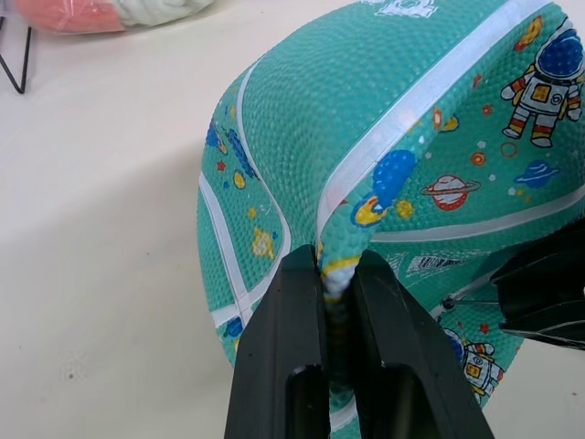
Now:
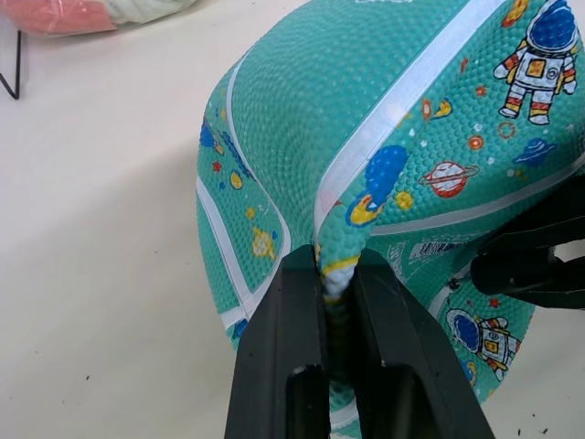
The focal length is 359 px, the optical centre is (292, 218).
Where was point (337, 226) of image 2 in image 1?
moved
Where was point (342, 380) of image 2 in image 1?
on the gripper
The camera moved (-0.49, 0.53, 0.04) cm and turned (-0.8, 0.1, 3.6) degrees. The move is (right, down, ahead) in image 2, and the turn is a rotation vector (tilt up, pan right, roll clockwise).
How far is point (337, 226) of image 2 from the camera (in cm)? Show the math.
Match in image 1: it moved, so can't triangulate
Depth ≈ 7.0 cm
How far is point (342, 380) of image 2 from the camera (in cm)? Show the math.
Match in image 1: it moves with the camera, so can't triangulate
Depth ≈ 7.4 cm
